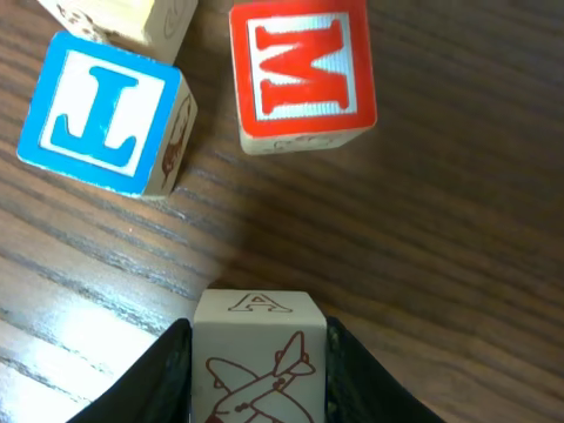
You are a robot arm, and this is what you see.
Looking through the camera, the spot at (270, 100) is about 84 millimetres away.
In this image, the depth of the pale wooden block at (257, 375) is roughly 84 millimetres.
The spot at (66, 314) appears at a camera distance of 109 millimetres.
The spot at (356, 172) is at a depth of 117 millimetres.
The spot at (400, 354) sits 120 millimetres from the camera.
